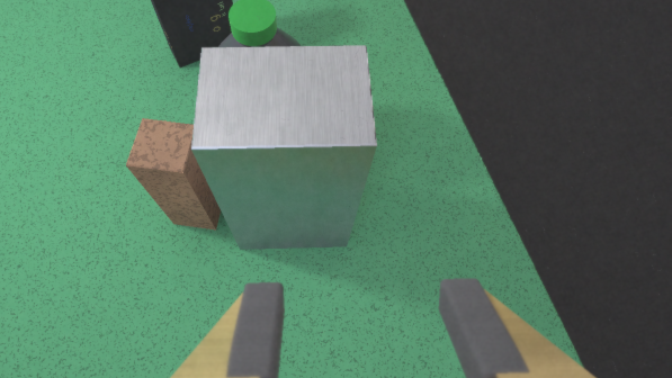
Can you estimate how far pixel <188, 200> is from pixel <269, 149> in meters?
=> 0.137
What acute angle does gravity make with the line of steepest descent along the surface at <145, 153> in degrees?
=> 90
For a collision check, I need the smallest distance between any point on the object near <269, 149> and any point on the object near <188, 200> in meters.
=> 0.015
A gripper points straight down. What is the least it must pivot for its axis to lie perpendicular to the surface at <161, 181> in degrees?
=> 90
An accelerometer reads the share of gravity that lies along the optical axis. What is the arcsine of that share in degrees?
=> 68
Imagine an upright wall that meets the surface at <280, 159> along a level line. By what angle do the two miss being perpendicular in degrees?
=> 90
